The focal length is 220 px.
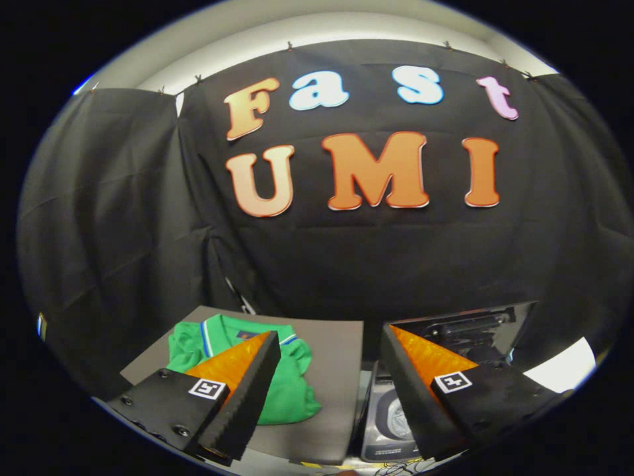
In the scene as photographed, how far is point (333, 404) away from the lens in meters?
0.189

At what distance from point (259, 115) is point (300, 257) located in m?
0.798

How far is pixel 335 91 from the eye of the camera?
0.725 m

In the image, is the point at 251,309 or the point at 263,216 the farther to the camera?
the point at 251,309

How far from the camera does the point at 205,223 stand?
1.025 m

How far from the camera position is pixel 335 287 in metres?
0.976

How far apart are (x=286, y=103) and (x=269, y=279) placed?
0.988 m

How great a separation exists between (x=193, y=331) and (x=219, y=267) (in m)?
0.757

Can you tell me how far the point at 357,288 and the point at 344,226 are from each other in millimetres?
331

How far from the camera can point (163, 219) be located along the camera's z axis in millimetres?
825

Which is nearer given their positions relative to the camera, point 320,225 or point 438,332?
point 438,332

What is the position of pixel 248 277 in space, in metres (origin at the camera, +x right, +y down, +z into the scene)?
(-0.383, 0.251, 1.146)

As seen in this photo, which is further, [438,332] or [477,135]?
[477,135]

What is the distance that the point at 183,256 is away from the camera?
0.891 meters

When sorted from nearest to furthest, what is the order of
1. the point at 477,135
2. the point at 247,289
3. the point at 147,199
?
1. the point at 477,135
2. the point at 147,199
3. the point at 247,289

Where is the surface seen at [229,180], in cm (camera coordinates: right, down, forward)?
(-42.6, -32.0, 96.1)

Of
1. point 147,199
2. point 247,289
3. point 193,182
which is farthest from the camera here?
point 247,289

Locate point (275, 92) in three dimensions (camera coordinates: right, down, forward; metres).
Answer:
(-0.206, -0.793, 0.787)

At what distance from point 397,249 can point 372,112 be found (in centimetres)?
65.5

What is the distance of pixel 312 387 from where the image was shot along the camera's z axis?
223mm

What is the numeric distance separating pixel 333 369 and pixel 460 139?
0.943 m

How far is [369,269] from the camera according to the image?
89.2 cm

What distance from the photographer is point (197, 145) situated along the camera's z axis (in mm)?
957
